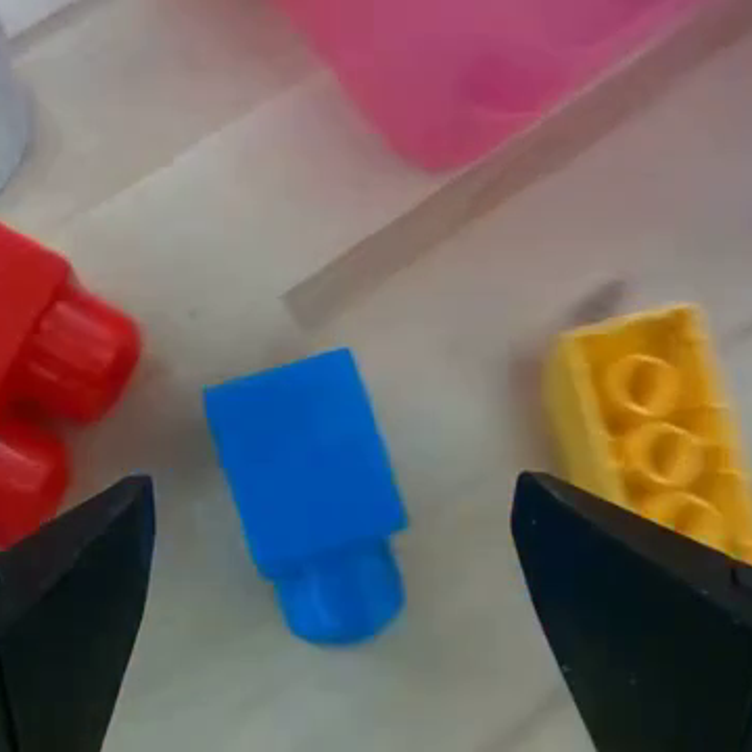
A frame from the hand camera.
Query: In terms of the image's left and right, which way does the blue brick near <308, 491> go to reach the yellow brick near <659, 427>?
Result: Right
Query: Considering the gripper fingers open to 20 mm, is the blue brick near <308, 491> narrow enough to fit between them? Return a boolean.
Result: False
